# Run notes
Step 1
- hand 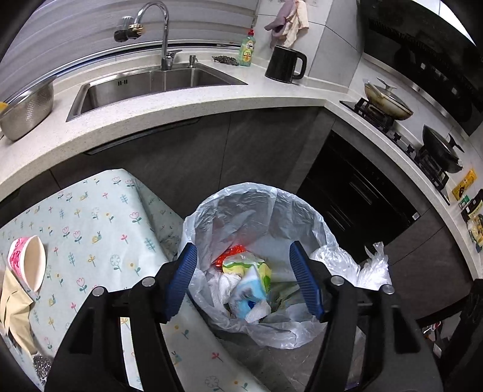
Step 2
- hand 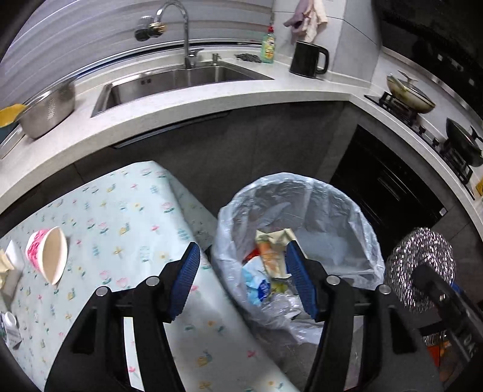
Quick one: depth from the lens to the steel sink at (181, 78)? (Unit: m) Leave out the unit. 0.680
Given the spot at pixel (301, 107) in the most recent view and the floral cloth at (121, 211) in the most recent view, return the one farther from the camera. spot at pixel (301, 107) in the most recent view
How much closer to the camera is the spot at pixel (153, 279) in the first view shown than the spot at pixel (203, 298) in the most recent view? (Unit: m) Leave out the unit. 0.105
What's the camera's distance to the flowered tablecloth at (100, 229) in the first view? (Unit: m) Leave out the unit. 0.217
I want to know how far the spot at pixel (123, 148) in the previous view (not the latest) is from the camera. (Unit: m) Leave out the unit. 0.351
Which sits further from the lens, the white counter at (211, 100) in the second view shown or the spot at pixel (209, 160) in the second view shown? spot at pixel (209, 160) in the second view shown
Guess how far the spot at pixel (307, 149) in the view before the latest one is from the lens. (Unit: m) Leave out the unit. 0.922
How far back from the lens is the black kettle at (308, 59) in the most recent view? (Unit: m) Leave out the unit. 0.601
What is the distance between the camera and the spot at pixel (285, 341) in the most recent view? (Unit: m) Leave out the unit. 0.167
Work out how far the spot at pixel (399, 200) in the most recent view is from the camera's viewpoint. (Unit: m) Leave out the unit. 0.636
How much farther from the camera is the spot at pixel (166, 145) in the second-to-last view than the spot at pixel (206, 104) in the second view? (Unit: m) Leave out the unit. 0.057
